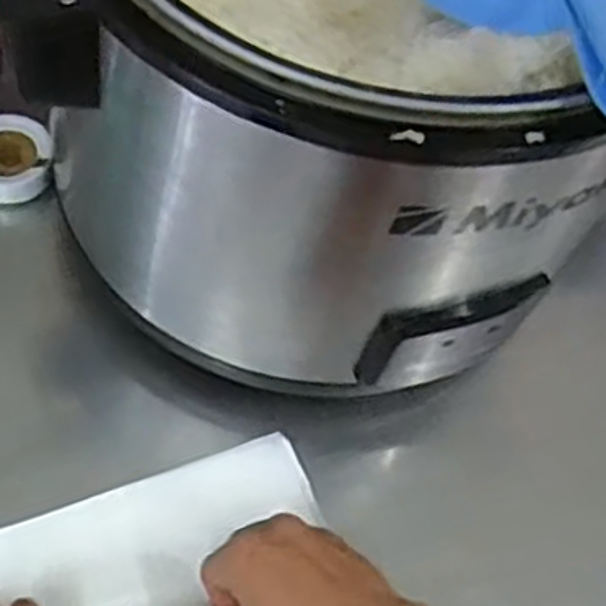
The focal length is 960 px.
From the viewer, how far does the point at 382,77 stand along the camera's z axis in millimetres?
474

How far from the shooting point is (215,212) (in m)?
0.573

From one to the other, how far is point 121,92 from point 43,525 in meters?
0.281

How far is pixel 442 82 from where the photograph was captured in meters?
0.482

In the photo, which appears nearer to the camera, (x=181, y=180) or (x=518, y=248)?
(x=181, y=180)

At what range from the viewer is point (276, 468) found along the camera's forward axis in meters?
0.628

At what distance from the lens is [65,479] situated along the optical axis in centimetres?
93.1

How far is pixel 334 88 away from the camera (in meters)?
0.410

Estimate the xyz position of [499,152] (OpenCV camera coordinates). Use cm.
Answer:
(8.3, -6.5, 42.1)

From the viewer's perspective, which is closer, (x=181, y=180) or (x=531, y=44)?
(x=531, y=44)

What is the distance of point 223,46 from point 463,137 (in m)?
0.110

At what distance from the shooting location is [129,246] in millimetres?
610

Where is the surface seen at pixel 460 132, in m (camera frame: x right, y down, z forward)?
(0.066, -0.073, 0.416)

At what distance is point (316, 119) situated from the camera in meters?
0.413

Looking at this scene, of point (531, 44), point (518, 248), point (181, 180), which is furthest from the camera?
point (518, 248)

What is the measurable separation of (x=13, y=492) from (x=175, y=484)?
35.4 cm

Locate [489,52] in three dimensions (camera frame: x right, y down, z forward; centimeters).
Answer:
(9.1, -12.4, 47.8)

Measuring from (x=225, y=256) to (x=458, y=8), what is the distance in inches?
8.06

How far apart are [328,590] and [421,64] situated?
0.869 ft

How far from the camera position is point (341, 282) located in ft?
1.955

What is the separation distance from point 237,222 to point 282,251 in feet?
0.115

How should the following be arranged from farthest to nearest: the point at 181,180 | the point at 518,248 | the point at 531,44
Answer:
1. the point at 518,248
2. the point at 181,180
3. the point at 531,44
